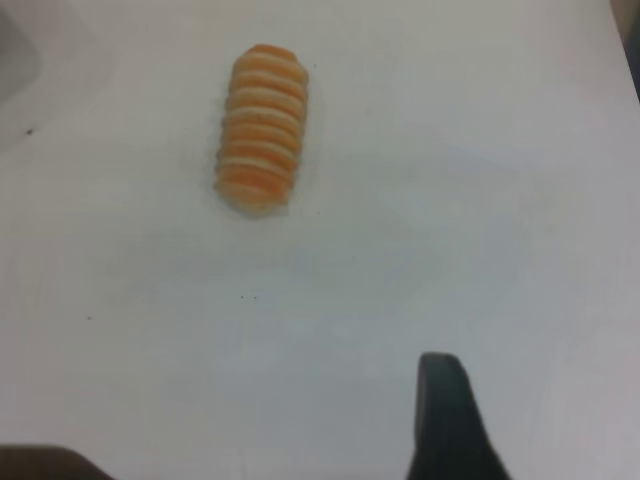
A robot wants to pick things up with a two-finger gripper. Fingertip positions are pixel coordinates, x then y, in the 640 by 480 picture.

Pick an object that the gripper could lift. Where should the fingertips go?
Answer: [[211, 127], [316, 136]]

